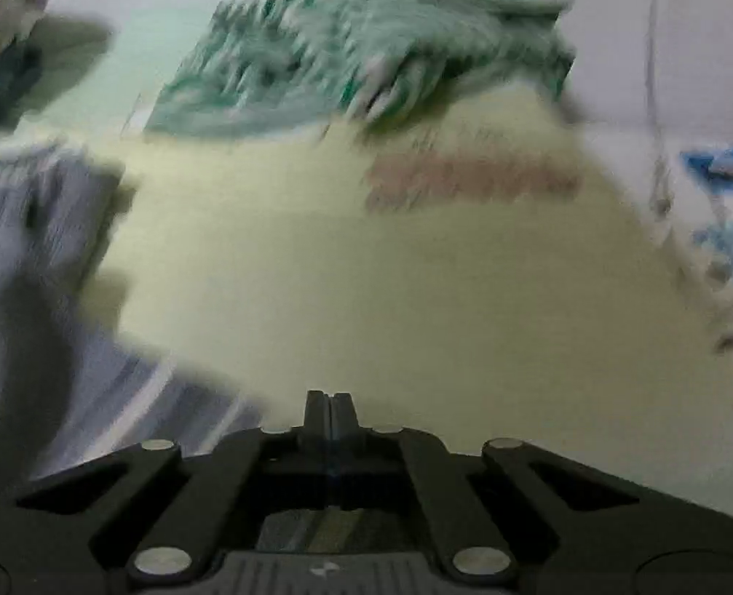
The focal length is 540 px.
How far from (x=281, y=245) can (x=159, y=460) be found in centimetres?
18.1

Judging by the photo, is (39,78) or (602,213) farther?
(39,78)

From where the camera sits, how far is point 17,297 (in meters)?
0.21

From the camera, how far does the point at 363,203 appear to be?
27.7 cm

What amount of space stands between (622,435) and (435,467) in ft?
0.43

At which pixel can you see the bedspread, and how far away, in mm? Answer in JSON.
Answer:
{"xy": [402, 294], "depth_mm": 231}

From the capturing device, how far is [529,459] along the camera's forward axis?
82 mm

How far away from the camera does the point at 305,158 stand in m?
0.31

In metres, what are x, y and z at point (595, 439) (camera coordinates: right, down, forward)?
(0.083, 0.052, 0.179)

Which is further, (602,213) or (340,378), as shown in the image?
(602,213)

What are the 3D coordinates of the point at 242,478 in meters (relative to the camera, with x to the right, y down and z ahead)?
(-0.018, 0.028, 0.078)

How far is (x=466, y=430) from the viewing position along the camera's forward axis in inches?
7.27

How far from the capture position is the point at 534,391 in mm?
195

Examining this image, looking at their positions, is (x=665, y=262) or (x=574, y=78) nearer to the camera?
(x=665, y=262)

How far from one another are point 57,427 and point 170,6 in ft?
1.60

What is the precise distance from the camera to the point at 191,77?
35.1 centimetres

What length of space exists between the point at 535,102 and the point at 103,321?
0.32 metres

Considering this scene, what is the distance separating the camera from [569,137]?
0.33m
